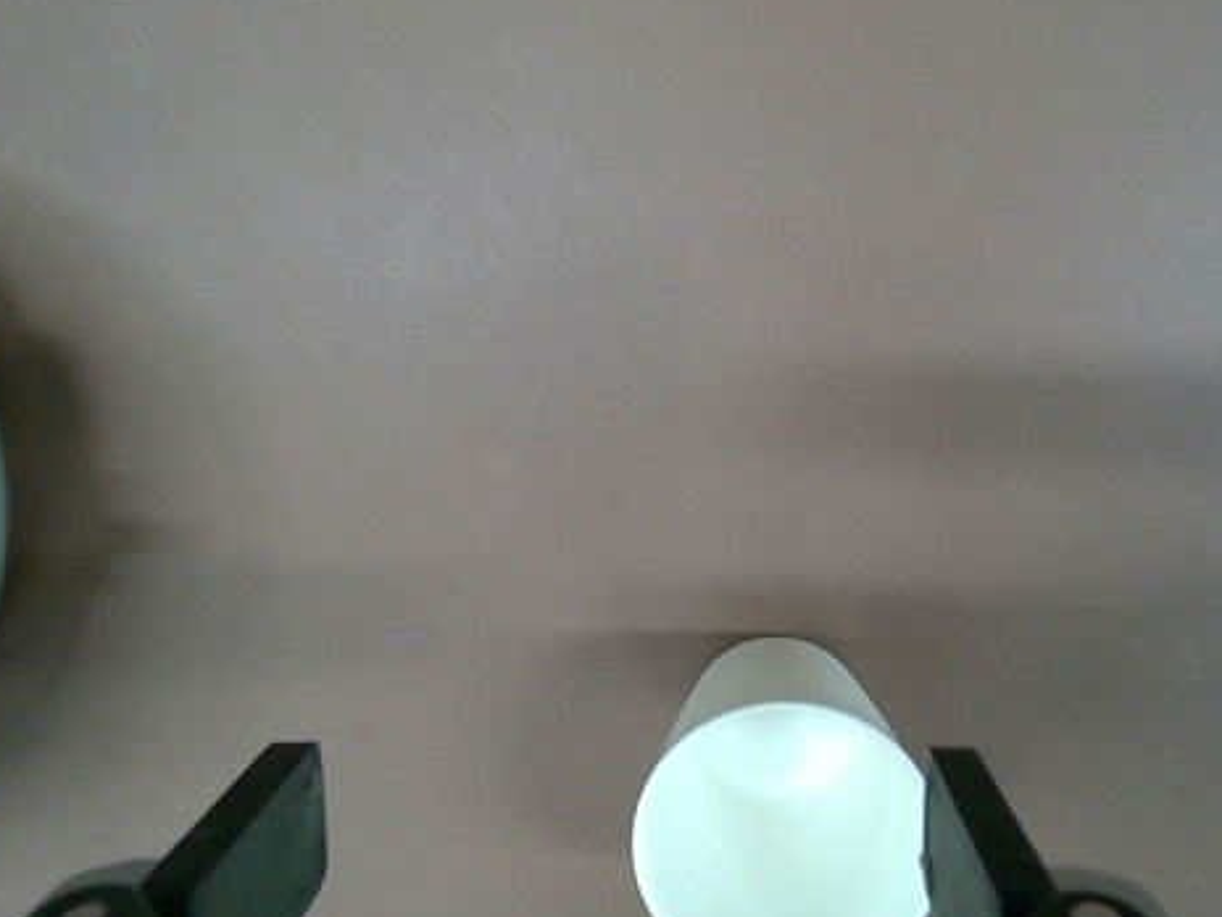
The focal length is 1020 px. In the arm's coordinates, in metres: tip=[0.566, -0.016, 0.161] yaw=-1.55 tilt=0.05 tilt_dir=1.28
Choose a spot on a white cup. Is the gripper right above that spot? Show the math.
White cup: pixel (780, 802)
Going straight down, the gripper lands at: (680, 570)
Gap right in the picture: about 0.031 m
Gap up in the picture: about -0.076 m
Picture right, in the arm's axes = (cos(yaw), sin(yaw)) = (cos(-1.55), sin(-1.55)) = (0.021, -1.000)
Picture up, in the arm's axes = (-sin(yaw), cos(yaw)) = (1.000, 0.021)
Move = gap right * picture right + gap up * picture up = 0.031 * (0.021, -1.000) + (-0.076) * (1.000, 0.021) = (-0.075, -0.033) m
New position = tip + move = (0.566, -0.016) + (-0.075, -0.033) = (0.491, -0.049) m
Distance to move = sqrt((-0.075)^2 + (-0.033)^2) = 0.082 m
Lined up (within 0.02 m)? 0.082 >= 0.02, so no
